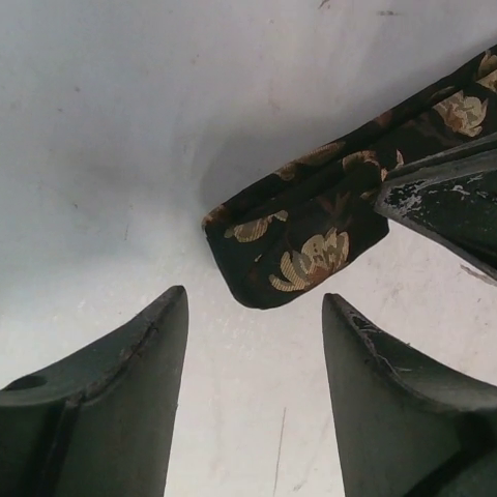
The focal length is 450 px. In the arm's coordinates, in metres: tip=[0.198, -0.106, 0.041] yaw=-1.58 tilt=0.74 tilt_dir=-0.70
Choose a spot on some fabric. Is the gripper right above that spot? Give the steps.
Fabric: at (293, 228)
Spot straight below the gripper: (232, 287)
Offset right in the image ≈ 0.023 m
Offset up in the image ≈ 0.020 m
Image right, in the arm's axes = (cos(yaw), sin(yaw)) = (cos(-1.58), sin(-1.58)) = (-0.009, -1.000)
Image up, in the arm's axes = (-sin(yaw), cos(yaw)) = (1.000, -0.009)
Move = offset right · image right + offset up · image up = 0.023 · (-0.009, -1.000) + 0.020 · (1.000, -0.009) = (0.020, -0.023) m
Goal = tip + move = (0.198, -0.106) + (0.020, -0.023) = (0.218, -0.129) m
Length of the move = √(0.020² + (-0.023)²) = 0.030 m
Lined up (within 0.02 m)? 0.030 ≥ 0.02, so no
